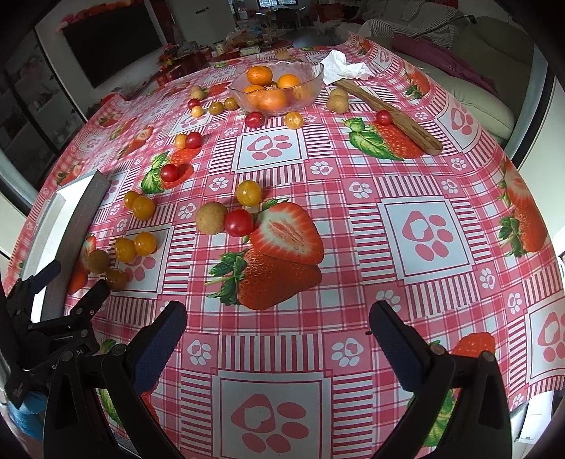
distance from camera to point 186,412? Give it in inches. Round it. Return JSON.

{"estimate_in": 4}

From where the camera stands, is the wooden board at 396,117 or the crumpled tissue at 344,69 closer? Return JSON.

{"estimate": "wooden board"}

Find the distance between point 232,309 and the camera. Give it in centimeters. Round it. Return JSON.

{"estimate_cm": 14}

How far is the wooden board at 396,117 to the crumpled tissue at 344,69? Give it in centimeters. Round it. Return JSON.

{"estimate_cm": 14}

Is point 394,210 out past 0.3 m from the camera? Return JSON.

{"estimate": false}

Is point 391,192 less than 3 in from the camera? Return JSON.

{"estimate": false}

